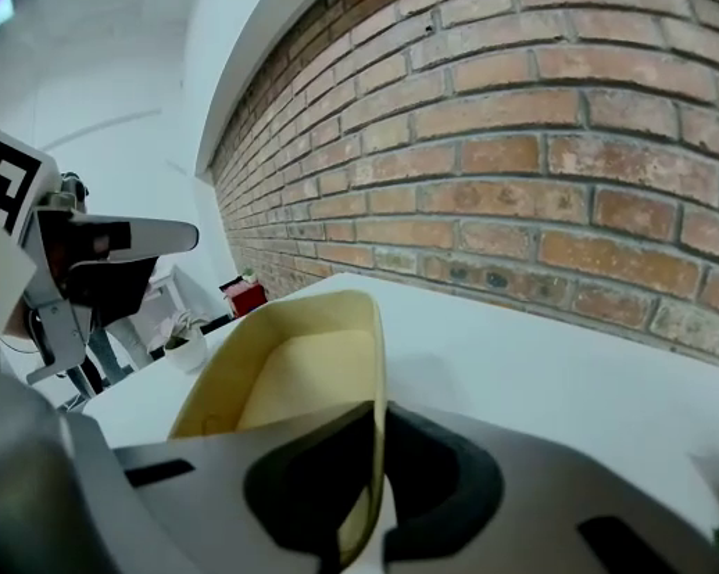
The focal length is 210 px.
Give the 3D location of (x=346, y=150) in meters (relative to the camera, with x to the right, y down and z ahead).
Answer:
(-0.031, -0.282, 0.393)

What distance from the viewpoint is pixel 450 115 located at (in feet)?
0.759

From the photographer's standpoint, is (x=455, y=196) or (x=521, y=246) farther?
(x=455, y=196)

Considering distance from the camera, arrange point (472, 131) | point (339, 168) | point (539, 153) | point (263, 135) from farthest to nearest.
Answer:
point (263, 135) → point (339, 168) → point (472, 131) → point (539, 153)

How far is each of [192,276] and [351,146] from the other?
1.961 metres

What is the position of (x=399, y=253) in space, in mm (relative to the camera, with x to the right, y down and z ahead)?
(75, -66, 392)

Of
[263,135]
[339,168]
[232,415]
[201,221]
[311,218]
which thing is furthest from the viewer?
[201,221]

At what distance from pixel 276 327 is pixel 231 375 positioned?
0.179ft

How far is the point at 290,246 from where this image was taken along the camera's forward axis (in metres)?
0.733

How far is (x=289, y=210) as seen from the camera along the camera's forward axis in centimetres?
65.2

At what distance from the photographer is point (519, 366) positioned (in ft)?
0.566

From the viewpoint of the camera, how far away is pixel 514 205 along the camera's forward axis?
22.0cm

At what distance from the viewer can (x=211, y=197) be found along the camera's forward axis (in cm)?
153.1

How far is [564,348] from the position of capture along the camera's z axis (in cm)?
17.2

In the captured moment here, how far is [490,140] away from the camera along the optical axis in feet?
0.688

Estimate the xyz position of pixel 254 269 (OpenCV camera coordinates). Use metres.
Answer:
(-0.649, -0.111, 1.239)

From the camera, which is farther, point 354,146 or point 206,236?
point 206,236

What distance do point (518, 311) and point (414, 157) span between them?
0.940ft

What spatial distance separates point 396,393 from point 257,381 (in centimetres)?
12.5

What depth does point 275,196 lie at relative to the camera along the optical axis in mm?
695

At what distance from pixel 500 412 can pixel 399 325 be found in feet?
0.549

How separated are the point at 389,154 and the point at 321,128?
0.216m

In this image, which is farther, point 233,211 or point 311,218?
point 233,211
